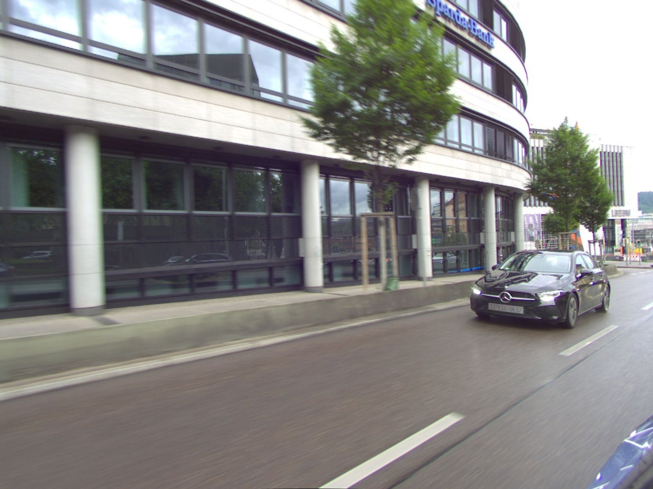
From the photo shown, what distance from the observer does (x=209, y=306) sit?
10.7m

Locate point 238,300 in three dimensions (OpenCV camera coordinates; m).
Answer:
(-2.66, 1.62, 12.07)

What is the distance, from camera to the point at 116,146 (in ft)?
34.7

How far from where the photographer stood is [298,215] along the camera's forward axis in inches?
600

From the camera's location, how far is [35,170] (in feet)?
44.7

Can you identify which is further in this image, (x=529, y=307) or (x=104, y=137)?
(x=104, y=137)

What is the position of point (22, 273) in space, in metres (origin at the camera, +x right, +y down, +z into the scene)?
(-7.17, 0.66, 9.30)

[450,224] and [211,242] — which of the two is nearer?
[211,242]

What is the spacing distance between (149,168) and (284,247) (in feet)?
18.2

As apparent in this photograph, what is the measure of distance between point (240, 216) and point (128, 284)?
4.04m

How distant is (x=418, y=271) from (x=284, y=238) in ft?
28.1

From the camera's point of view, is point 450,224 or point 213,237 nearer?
point 213,237

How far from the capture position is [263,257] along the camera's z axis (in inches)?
554

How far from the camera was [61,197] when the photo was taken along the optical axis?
997 centimetres

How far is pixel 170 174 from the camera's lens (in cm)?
1294

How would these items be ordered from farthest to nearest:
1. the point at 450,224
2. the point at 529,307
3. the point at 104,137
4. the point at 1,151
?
the point at 450,224 > the point at 104,137 > the point at 1,151 > the point at 529,307

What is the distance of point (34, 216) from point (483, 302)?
1029 centimetres

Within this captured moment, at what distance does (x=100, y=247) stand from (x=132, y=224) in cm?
139

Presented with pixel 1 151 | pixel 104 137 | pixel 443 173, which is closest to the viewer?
pixel 1 151

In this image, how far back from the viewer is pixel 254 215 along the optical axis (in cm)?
1384

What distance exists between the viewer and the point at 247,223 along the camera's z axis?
1372 centimetres

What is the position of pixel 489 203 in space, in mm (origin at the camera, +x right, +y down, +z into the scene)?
(9917, -2418, 25100)

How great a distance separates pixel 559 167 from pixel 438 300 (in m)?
13.5
